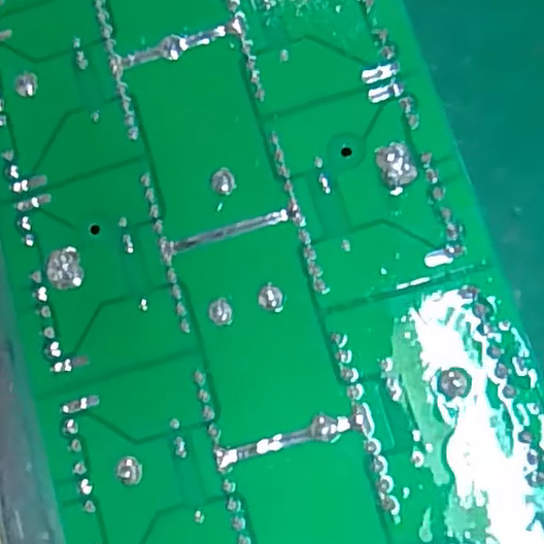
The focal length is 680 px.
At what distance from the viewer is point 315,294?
0.197m

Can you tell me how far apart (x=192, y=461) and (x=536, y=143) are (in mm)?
178

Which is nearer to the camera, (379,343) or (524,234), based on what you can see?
(379,343)

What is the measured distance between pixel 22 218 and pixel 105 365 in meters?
0.052

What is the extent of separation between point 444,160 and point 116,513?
13.7 centimetres

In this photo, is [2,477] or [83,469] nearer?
[83,469]

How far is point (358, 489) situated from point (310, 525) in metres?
0.016

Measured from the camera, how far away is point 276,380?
195mm

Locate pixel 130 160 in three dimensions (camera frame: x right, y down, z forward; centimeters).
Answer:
(-4.4, -3.4, 20.2)

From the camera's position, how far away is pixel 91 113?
0.204 meters

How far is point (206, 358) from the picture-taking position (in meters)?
0.196

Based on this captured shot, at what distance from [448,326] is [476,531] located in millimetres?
53

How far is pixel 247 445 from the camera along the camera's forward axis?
0.193 m

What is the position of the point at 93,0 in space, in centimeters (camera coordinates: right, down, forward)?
(-5.8, -8.7, 20.7)

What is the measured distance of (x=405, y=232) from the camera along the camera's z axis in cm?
19.5

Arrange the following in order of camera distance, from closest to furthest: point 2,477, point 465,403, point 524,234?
1. point 465,403
2. point 2,477
3. point 524,234

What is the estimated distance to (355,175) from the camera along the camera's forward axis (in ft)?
0.649

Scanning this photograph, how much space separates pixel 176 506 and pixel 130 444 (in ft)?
0.070

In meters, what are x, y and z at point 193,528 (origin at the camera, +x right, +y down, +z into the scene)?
(-0.023, 0.070, 0.194)

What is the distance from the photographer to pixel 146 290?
19.9 centimetres

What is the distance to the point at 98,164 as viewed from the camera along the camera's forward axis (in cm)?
20.2

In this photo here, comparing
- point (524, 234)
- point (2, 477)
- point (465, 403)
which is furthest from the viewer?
point (524, 234)
